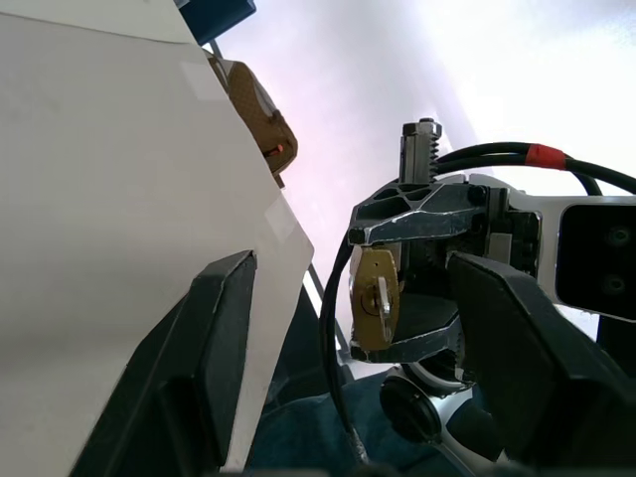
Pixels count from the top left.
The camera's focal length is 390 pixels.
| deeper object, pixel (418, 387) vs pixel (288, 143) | Pixel (288, 143). |
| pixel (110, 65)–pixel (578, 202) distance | 16 inches. |
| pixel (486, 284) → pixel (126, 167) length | 13 inches. |
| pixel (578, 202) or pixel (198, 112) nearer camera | Pixel (578, 202). |
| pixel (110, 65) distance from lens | 15 inches. |
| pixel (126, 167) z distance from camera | 13 inches. |
